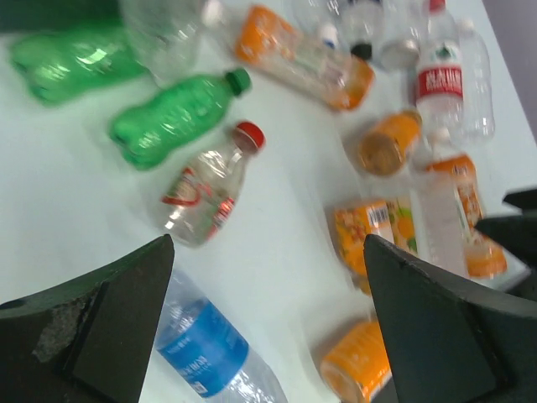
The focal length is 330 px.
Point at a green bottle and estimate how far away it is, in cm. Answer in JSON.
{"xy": [185, 111], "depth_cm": 32.7}
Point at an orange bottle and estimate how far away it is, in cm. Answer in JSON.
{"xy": [332, 75], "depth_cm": 39.4}
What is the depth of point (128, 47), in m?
0.319
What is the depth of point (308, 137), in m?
0.433
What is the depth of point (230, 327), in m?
0.311
